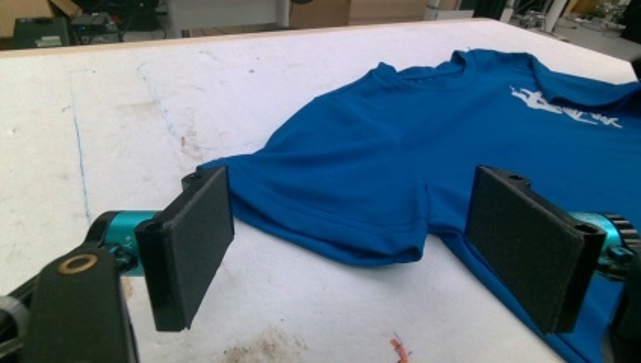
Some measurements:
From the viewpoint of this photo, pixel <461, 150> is 23.7 cm away.
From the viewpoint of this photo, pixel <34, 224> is 15.2 cm away.
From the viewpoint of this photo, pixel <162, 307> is 7.0 cm away.
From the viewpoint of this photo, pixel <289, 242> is 15.8 cm away.
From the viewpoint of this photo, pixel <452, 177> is 20.9 cm away.
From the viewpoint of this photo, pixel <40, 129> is 20.9 cm away.
